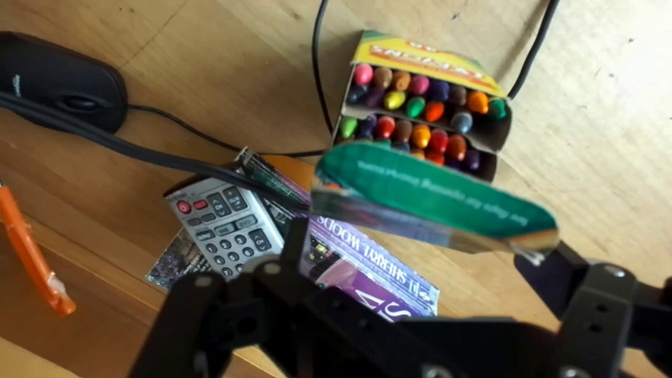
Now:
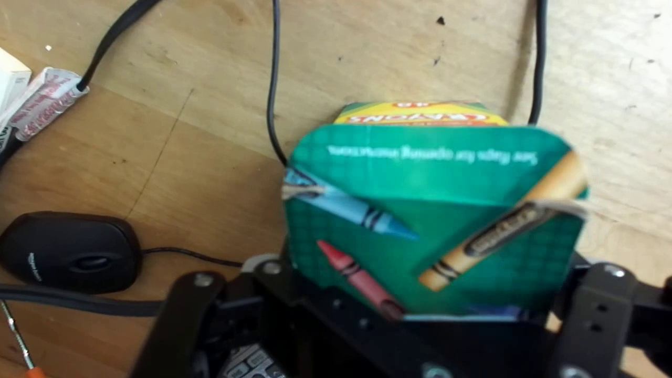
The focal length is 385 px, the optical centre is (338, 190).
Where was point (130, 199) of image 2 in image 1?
[129, 51]
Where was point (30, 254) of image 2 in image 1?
[16, 76]
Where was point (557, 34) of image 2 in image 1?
[556, 28]
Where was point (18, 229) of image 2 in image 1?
[2, 46]
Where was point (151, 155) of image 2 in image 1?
[163, 14]
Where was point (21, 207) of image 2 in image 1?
[3, 22]
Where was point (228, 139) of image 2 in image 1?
[246, 24]
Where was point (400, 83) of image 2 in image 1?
[419, 25]
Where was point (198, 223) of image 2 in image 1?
[192, 95]
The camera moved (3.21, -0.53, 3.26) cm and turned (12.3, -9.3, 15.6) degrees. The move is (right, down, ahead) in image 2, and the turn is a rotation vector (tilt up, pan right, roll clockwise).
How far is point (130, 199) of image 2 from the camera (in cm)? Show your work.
Same point in image 1: (129, 51)
Lens distortion: small
Without the rotation = (129, 51) rotated by (-12.3, 9.3, -15.6) degrees = (194, 191)
Shift in x = 194 - 130 = 64 px
Pixels from centre = 194 - 338 = -144 px
Depth = (focal length * move right - pixels from centre * move ahead) / shift = (385 * 3.21 - (-144) * 3.26) / 64 = (1235.85 - (-469.44)) / 64 = 1705.29 / 64 = 26.6 cm
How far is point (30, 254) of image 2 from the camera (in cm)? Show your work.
Same point in image 1: (16, 76)
Lens distortion: small
Without the rotation = (16, 76) rotated by (-12.3, 9.3, -15.6) degrees = (108, 239)
Shift in x = 108 - 30 = 78 px
Pixels from centre = 108 - 338 = -230 px
Depth = (focal length * move right - pixels from centre * move ahead) / shift = (385 * 3.21 - (-230) * 3.26) / 78 = (1235.85 - (-749.8)) / 78 = 1985.65 / 78 = 25.5 cm
